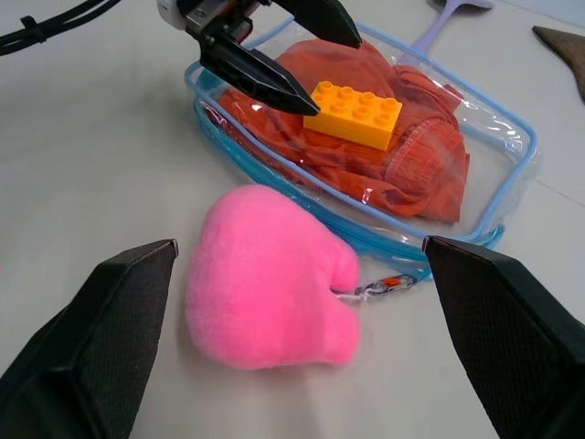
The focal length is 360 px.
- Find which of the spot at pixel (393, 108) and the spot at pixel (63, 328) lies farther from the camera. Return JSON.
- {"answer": "spot at pixel (393, 108)"}
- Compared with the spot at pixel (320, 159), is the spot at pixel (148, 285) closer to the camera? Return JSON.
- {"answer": true}
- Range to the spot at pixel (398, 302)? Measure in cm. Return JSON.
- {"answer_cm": 22.0}
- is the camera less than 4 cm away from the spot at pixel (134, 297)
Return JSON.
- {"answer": false}
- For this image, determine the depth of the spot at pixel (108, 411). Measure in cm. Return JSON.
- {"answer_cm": 6.2}
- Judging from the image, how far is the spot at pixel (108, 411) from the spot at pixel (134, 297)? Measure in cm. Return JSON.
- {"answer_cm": 2.1}
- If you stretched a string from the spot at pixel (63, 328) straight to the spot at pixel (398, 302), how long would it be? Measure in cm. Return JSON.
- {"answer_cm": 19.5}
